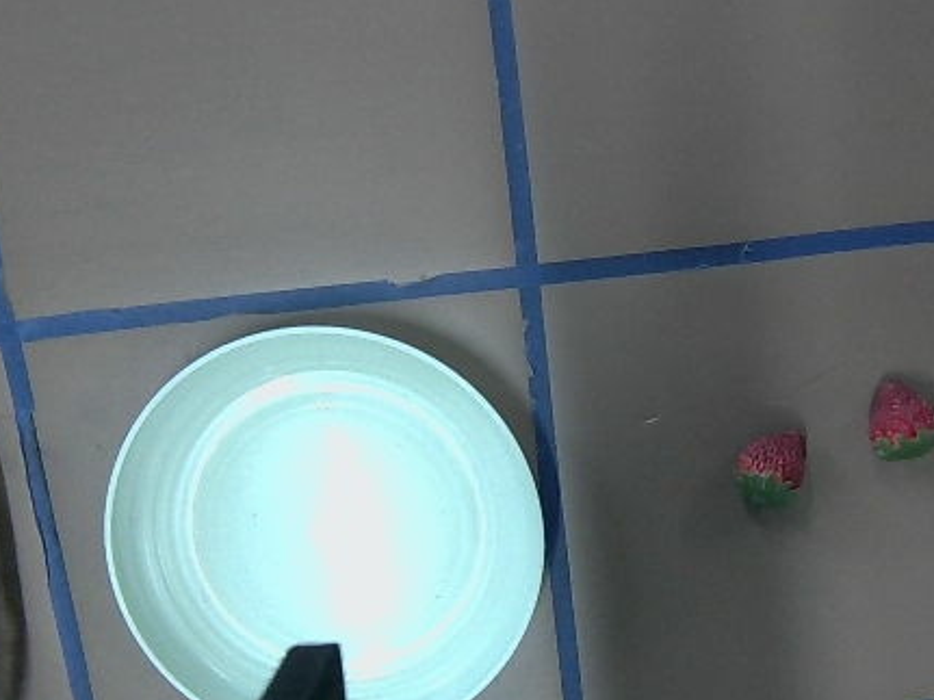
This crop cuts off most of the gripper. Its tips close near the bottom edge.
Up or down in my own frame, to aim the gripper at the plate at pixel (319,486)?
down

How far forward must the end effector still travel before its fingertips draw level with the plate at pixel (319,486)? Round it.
~30 cm

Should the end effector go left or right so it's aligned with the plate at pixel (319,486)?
left

